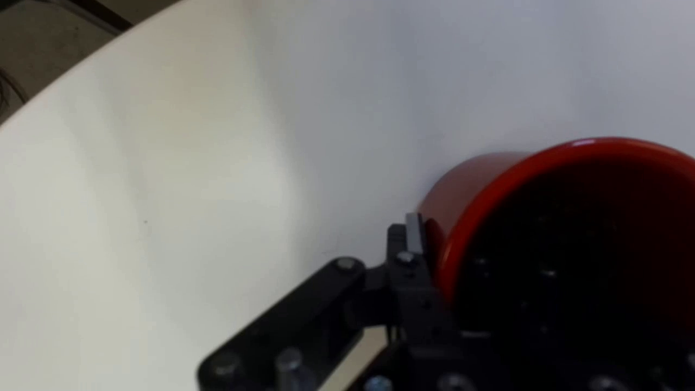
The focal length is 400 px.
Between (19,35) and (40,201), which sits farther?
(19,35)

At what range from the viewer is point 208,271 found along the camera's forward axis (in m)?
0.20

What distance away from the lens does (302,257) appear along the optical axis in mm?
199

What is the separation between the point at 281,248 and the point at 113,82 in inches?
4.47

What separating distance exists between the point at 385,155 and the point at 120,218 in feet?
0.44

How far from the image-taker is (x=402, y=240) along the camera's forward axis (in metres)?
0.14

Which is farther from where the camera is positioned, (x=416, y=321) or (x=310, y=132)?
(x=310, y=132)

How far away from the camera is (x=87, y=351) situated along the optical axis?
204mm

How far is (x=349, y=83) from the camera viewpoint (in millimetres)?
192

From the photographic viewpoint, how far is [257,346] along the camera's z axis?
92 mm

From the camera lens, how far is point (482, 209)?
123mm

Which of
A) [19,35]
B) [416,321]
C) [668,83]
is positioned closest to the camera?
[416,321]

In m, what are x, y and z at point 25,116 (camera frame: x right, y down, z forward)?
(-0.156, -0.038, 0.193)

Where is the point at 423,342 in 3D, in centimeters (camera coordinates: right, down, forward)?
(1.6, 3.2, 8.6)

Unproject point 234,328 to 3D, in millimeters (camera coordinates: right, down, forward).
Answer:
(-57, 68, 203)

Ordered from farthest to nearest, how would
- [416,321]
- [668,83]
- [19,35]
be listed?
[19,35], [668,83], [416,321]

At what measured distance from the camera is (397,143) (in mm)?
194

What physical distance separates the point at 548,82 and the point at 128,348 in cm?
24.8

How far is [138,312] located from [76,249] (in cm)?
4.4

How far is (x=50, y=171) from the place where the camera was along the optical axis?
195 mm

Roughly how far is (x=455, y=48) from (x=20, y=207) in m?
0.23

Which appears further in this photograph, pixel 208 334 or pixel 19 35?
pixel 19 35

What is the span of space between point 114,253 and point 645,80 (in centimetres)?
27.2
